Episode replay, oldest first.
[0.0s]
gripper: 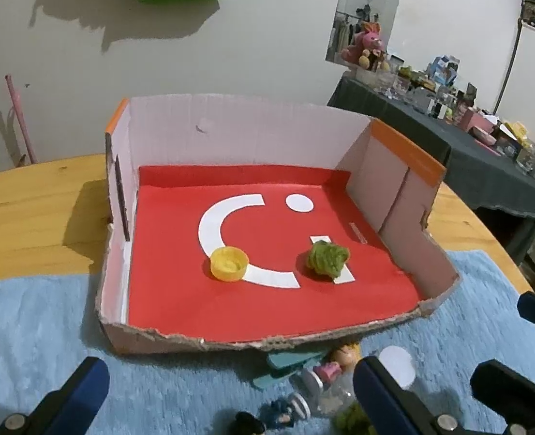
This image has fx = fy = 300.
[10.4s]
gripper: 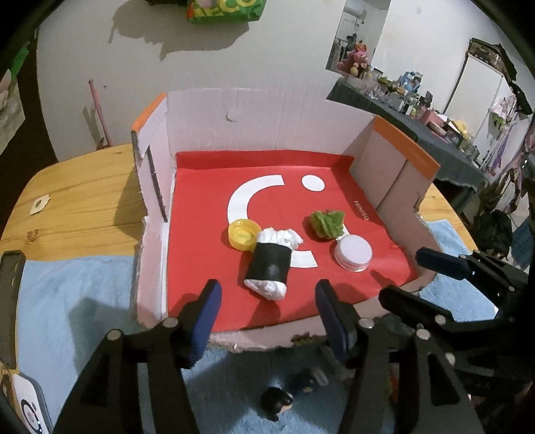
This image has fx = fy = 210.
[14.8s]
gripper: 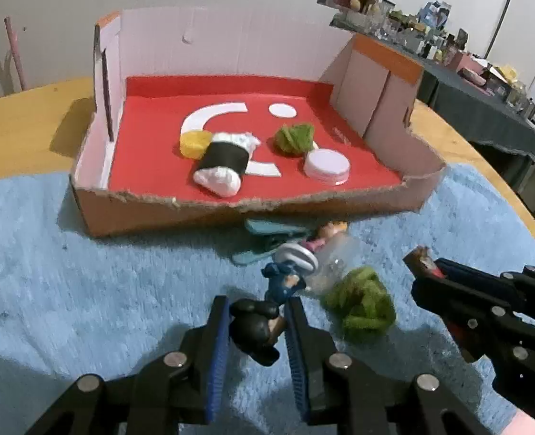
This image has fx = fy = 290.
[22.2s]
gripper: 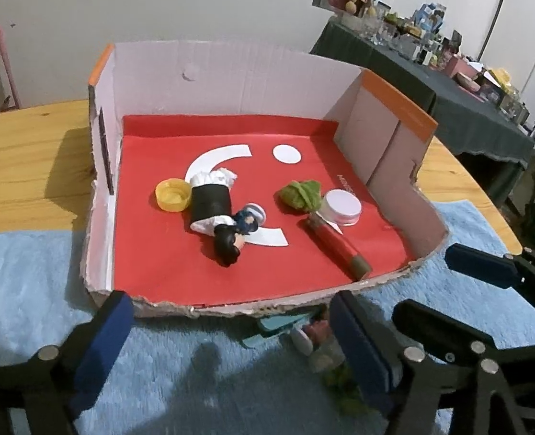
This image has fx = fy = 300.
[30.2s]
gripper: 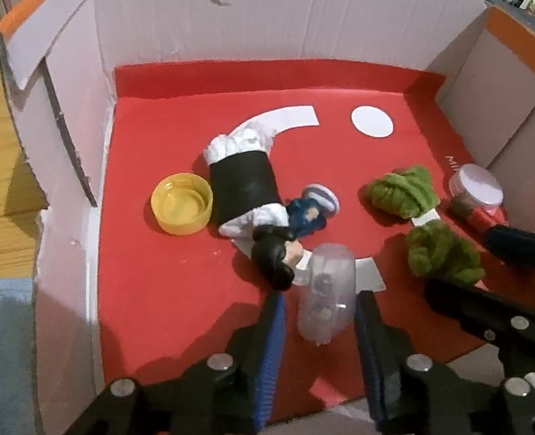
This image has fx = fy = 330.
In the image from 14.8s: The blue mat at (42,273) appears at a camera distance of 0.136 meters.
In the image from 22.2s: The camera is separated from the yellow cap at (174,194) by 0.236 meters.
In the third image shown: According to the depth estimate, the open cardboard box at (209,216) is 0.159 meters from the camera.
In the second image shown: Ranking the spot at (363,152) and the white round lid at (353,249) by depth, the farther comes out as the spot at (363,152).
